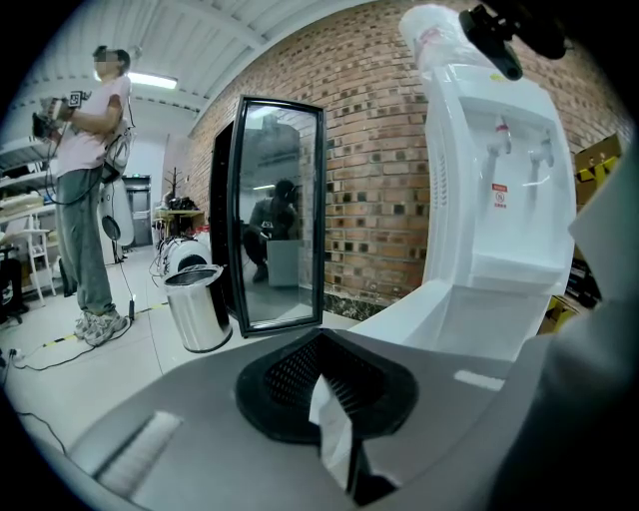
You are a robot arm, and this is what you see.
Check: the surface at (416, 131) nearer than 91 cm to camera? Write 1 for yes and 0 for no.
1
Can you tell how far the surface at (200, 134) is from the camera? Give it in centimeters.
159.3 cm.
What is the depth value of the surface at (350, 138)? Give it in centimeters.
61.9 cm.
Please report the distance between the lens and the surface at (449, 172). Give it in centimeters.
20.9 cm.
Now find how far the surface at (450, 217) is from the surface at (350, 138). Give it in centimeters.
64.4 cm.
